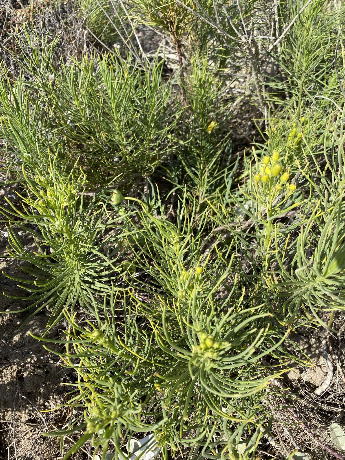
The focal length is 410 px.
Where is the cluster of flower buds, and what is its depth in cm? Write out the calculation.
Location: (273, 172)
Endpoints: (262, 159), (291, 192)
Size in pixels = √((291 - 262)² + (192 - 159)²) = 44 px
Actual size ≈ 4.6 cm
Distance from the camera = focal length × actual size / size in pixels = 410 × 4.6 / 44 = 42.9 cm
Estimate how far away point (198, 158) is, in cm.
68.8
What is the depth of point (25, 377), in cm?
57.4
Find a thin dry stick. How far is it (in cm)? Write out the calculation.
Location: (329, 367)
Endpoints: (323, 392), (326, 329)
Size in pixels = √((326 - 323)² + (392 - 329)²) = 63 px
Actual size ≈ 8.8 cm
Distance from the camera = focal length × actual size / size in pixels = 410 × 8.8 / 63 = 57.3 cm
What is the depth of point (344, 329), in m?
0.576
